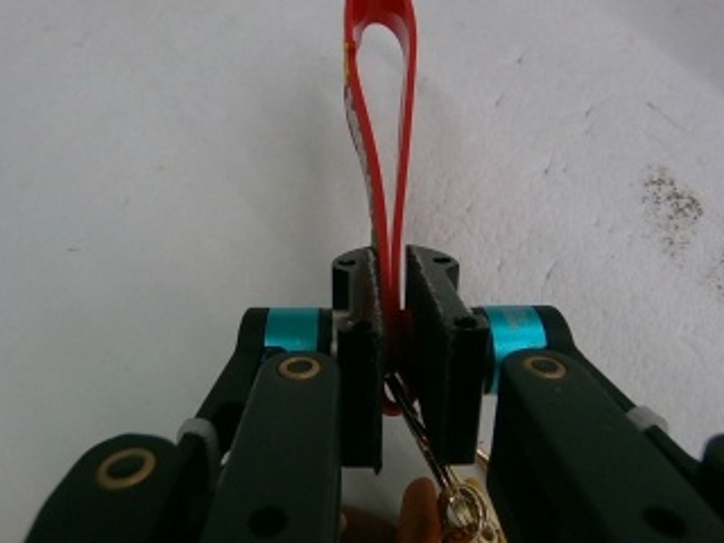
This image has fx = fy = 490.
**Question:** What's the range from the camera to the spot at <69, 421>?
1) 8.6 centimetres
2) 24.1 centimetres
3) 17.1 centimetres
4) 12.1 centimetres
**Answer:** 4)

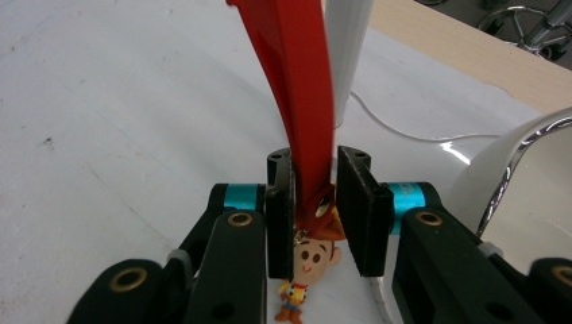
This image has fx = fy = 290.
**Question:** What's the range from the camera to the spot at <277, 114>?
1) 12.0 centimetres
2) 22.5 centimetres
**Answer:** 2)

